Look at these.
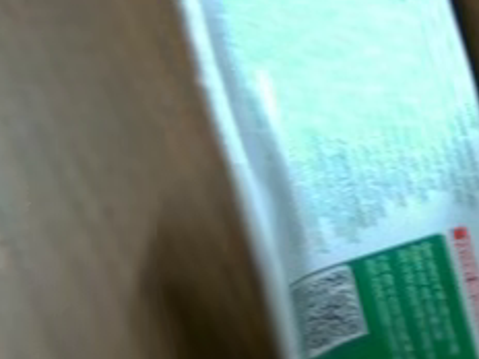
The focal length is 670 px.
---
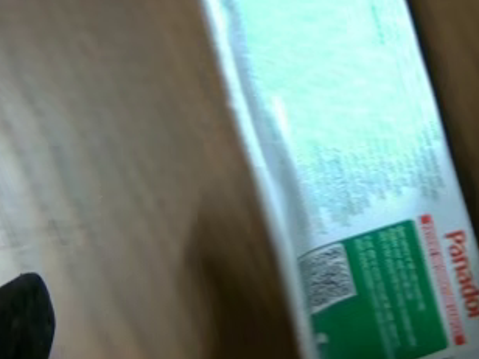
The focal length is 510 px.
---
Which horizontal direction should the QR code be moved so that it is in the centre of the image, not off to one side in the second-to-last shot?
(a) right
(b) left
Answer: b
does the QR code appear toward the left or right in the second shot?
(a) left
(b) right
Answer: b
